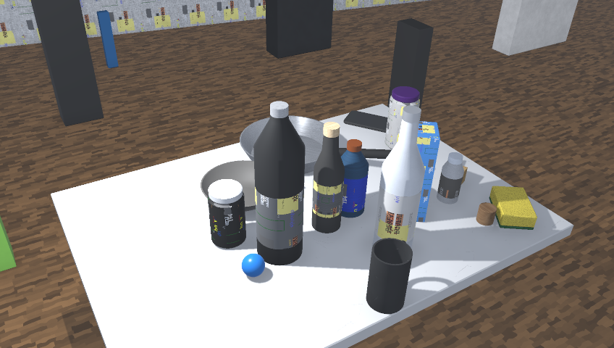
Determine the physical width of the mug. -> 2.5 in
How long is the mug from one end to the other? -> 5.0 in
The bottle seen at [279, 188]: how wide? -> 3.3 in
